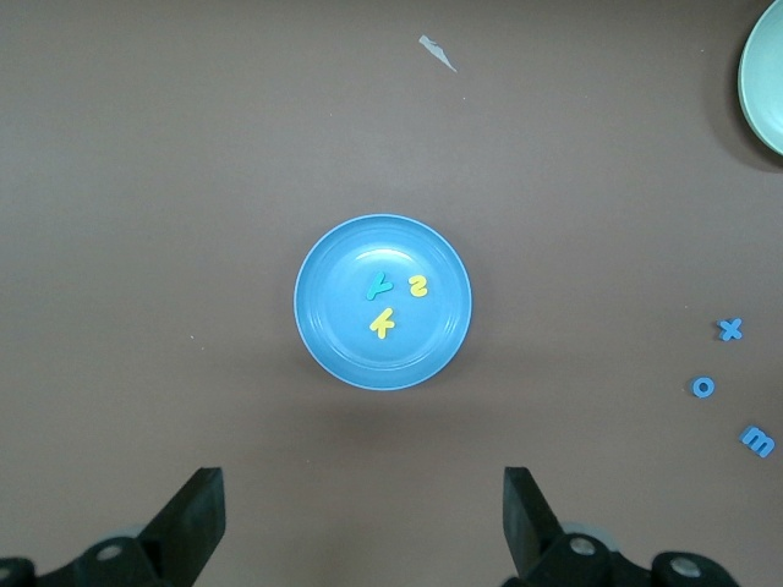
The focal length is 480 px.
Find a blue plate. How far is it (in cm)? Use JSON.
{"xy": [330, 330], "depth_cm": 54.4}
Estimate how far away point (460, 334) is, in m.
0.532
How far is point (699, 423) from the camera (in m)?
0.564
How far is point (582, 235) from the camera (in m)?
0.543
